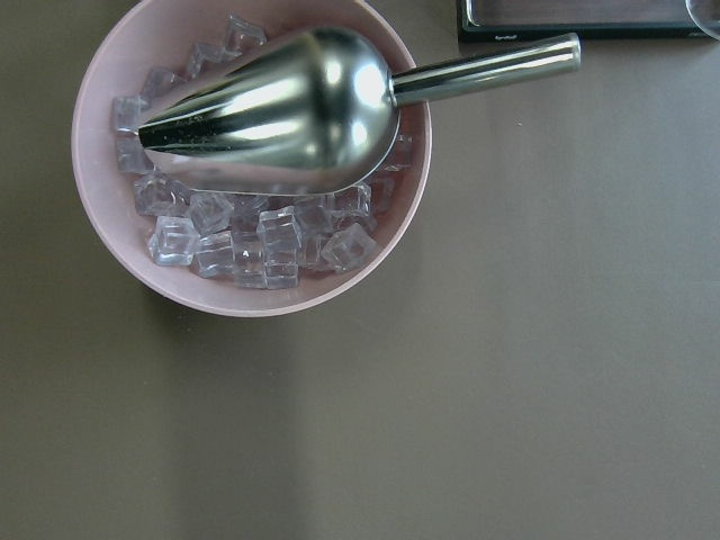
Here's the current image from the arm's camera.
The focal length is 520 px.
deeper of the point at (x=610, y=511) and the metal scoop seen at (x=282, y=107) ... The point at (x=610, y=511)
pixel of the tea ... Can't see any tea
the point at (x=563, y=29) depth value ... 15.4 in
